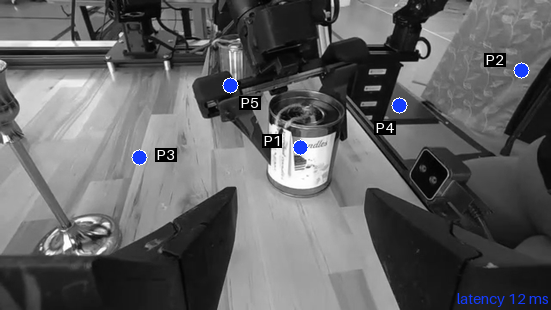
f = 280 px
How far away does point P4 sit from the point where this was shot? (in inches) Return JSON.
{"value_in": 95.0}
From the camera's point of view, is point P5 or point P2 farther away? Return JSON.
{"value": "point P2"}
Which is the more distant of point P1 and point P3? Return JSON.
{"value": "point P3"}
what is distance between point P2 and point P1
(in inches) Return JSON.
{"value_in": 90.0}
